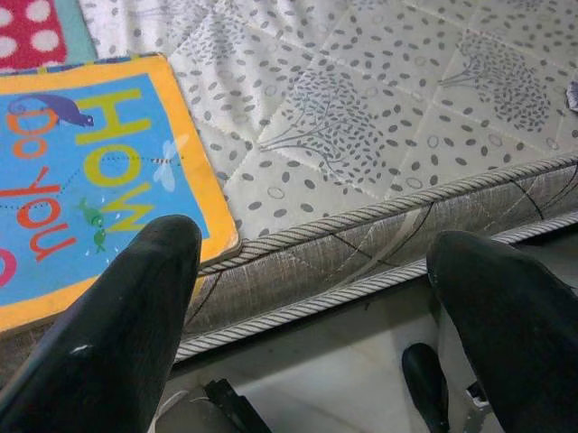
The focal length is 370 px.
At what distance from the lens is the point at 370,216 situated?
0.249 metres

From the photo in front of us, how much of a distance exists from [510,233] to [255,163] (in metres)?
0.231

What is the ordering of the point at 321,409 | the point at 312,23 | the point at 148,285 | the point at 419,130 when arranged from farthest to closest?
1. the point at 321,409
2. the point at 312,23
3. the point at 419,130
4. the point at 148,285

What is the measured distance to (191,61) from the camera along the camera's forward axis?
0.284 metres

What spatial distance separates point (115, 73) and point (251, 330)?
0.210m

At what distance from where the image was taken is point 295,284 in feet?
0.834

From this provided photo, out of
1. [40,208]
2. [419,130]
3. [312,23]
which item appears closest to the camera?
[40,208]

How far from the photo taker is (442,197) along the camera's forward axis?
261 millimetres

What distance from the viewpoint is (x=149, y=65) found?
0.270 m

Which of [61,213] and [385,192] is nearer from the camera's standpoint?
[61,213]

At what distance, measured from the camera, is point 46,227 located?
0.208 m

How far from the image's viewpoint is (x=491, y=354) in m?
0.075

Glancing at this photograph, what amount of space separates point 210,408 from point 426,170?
244mm

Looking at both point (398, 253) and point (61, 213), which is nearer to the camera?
point (61, 213)

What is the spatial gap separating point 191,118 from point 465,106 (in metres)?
0.216

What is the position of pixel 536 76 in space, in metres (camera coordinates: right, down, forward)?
(0.215, -0.123, 0.318)

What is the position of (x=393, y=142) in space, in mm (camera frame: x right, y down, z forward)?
(77, -55, 273)

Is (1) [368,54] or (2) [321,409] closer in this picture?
(1) [368,54]

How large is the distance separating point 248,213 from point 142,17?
7.60 inches

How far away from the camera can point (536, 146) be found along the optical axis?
28.7 centimetres

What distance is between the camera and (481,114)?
29.4 centimetres

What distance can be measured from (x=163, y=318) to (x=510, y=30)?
15.86 inches

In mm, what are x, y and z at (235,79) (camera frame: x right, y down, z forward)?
(-43, -105, 281)
